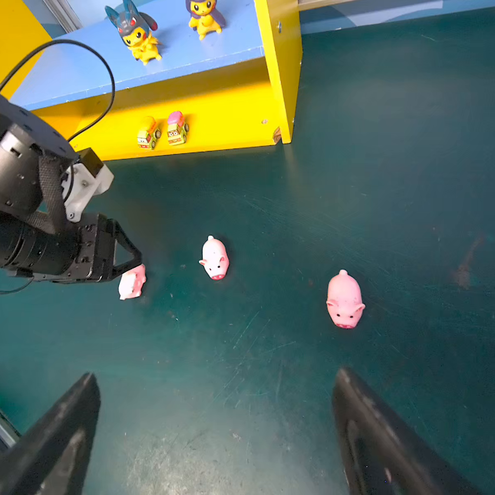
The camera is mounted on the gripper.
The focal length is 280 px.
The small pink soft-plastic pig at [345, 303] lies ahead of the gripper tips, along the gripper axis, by 152 mm.
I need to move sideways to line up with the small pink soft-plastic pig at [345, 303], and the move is 133 mm to the right.
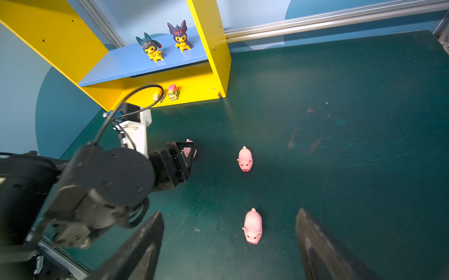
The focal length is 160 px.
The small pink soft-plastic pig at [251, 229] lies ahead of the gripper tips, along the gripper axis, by 111 mm.
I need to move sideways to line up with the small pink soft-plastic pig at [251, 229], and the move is 45 mm to the right.
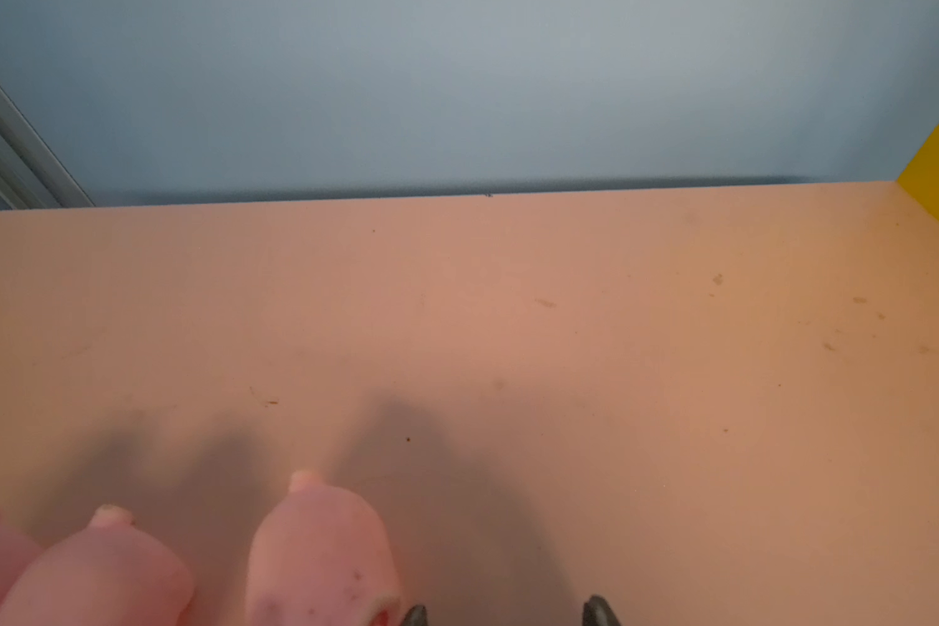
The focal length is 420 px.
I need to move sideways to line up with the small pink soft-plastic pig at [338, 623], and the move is 31 mm to the left.
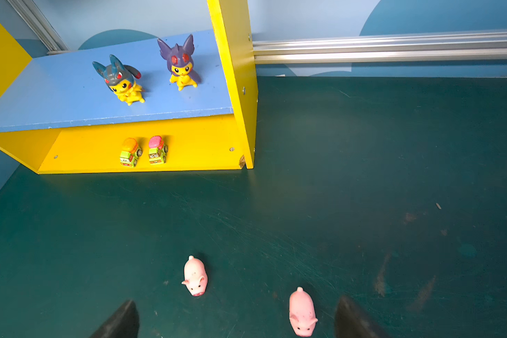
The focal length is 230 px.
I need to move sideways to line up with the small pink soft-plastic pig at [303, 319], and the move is 90 mm to the right.
